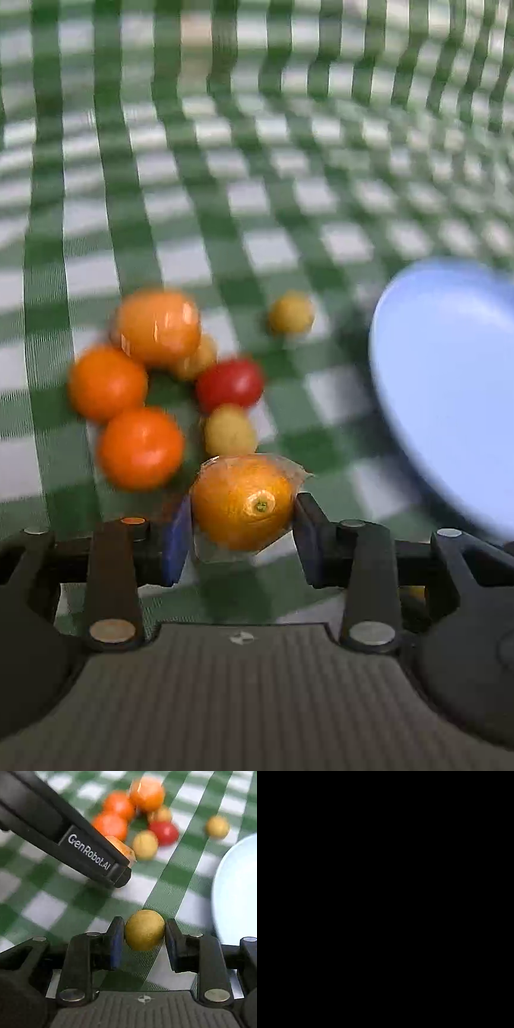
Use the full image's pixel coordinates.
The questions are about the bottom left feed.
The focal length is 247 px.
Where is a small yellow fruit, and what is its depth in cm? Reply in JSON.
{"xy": [144, 930], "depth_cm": 13.5}
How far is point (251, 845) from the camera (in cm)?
26.2
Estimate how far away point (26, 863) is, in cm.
26.9
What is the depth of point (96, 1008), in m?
0.052
